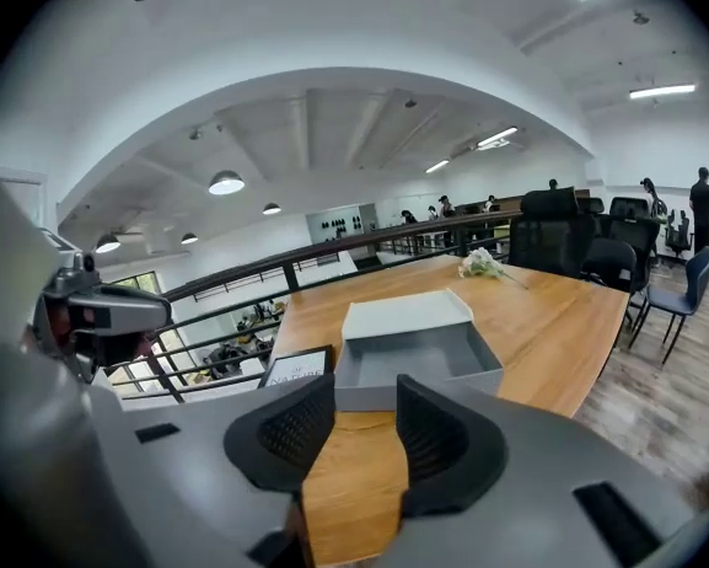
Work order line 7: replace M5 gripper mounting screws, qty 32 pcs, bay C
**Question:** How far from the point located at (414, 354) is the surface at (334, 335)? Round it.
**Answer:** Around 23cm.

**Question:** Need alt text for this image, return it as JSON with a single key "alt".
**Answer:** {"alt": "Wide-angle gripper view of an open grey box, a white flower and a dark-framed item on a wooden table beside a railing"}

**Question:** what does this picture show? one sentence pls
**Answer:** A gripper with two black fingers faces a wooden table with an open grey box, a white flower and a dark-edged item on it, in a large room with chairs and people in the background.

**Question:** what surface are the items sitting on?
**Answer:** A wooden table

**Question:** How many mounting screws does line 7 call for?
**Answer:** Line 7 calls for 32 pcs of M5 gripper mounting screws.

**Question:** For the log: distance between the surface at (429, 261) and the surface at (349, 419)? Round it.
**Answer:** Around 105cm.

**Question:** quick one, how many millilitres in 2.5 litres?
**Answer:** 2500 mL

